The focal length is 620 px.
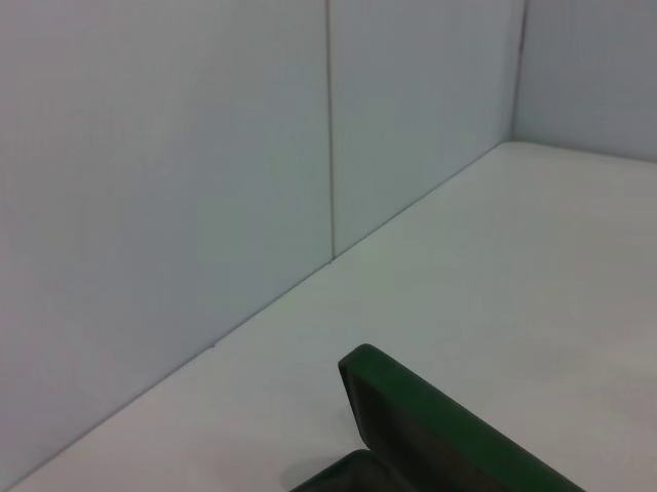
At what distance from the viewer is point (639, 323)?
0.42m

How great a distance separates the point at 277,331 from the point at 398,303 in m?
0.09

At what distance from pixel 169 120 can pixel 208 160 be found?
37mm

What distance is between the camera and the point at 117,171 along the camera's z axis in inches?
11.93

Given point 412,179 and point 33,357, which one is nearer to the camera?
point 33,357

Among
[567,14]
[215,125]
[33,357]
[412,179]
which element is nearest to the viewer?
[33,357]

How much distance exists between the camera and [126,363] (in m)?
0.34

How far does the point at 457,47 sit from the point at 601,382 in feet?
1.12

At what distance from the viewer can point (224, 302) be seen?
1.303ft

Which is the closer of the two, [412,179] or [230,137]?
[230,137]

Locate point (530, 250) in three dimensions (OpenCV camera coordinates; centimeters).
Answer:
(16.9, 0.1, 50.9)

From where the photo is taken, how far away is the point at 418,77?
53.2cm

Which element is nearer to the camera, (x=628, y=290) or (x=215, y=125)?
(x=215, y=125)

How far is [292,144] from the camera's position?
16.19 inches

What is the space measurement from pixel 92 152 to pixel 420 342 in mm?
228

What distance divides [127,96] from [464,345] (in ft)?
0.81

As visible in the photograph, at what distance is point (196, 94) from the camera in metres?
0.33

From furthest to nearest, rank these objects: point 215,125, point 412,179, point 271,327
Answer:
point 412,179
point 271,327
point 215,125

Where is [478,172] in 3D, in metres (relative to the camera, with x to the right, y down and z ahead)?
(0.167, -0.081, 0.664)

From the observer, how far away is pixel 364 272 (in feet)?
1.58

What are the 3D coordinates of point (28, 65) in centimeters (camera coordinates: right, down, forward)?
(-11.8, -7.4, 25.4)

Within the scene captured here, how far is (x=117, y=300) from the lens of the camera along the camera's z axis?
32.4 cm

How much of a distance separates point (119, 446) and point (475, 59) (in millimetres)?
484
